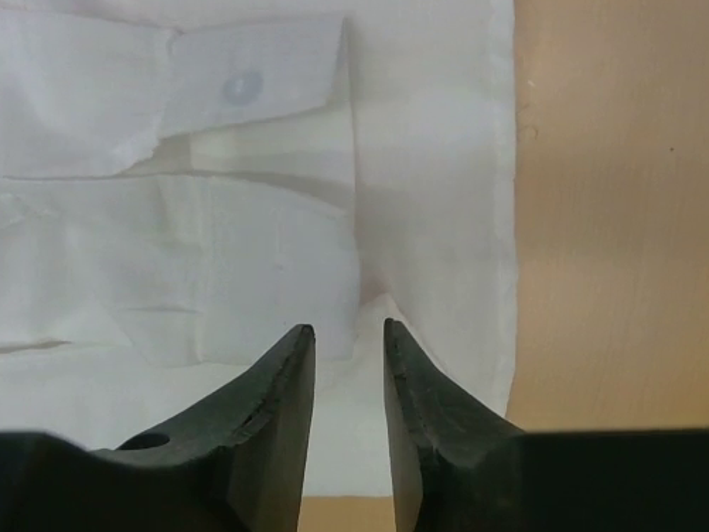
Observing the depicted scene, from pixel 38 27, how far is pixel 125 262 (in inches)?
3.25

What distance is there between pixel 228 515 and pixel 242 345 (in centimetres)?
14.6

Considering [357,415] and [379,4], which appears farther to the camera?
[357,415]

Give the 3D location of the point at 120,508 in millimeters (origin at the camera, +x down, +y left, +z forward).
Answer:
(19, 19, 45)

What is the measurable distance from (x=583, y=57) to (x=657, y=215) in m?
0.062

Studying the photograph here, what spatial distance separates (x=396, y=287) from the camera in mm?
208

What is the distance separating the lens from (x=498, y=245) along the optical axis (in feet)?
0.660

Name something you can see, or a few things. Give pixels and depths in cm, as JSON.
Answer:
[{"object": "buttoned cuff", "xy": [252, 82], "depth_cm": 18.7}]

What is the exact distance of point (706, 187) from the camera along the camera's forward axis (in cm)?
19.1

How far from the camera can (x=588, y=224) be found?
0.198 metres

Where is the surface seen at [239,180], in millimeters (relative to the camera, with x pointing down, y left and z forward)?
(-30, 40, 196)

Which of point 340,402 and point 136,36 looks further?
point 340,402

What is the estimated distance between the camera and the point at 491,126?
0.188 meters

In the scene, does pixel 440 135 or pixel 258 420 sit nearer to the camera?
pixel 258 420

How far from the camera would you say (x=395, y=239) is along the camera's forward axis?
202 mm

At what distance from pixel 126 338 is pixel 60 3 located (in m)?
0.117

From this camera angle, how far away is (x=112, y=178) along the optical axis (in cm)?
19.8

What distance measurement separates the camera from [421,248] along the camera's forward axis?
0.665 ft
